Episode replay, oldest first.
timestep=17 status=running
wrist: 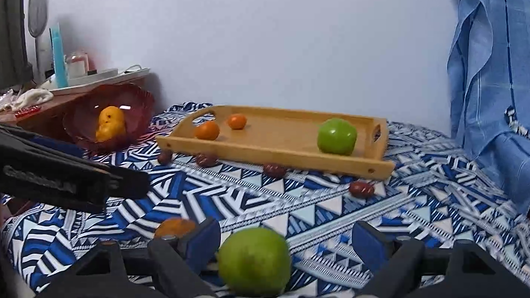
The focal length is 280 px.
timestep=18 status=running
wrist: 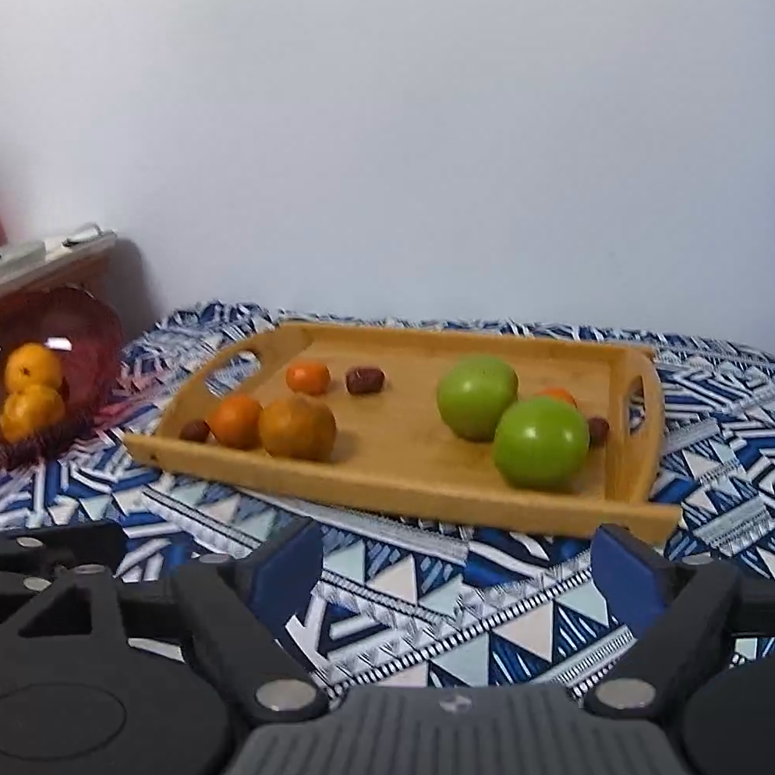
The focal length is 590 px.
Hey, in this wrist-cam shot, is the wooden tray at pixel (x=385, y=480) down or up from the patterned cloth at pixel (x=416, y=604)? Up
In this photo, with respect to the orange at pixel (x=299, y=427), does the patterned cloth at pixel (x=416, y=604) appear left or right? Right
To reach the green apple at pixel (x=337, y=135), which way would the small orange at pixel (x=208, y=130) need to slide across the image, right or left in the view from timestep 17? Right
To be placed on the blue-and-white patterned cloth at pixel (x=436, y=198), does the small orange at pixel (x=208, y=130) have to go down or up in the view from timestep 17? Down
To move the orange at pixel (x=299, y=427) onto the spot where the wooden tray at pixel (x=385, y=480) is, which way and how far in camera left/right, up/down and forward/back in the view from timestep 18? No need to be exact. Right: 6 cm, down: 3 cm, back: 2 cm
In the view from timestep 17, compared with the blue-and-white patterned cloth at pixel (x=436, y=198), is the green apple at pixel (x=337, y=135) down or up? Up
